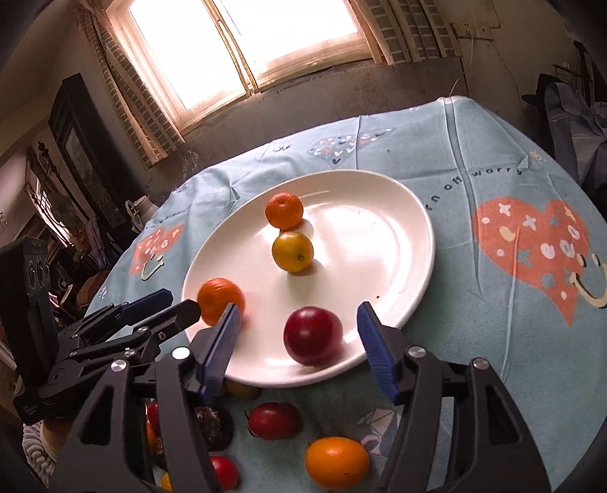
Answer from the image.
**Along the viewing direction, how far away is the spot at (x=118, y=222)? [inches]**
54.3

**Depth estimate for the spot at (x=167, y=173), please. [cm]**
124.6

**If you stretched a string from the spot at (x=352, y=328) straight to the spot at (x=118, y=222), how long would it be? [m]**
1.899

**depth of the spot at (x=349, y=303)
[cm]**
17.9

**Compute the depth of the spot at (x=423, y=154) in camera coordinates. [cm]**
26.2

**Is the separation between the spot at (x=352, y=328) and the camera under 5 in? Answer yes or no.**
no

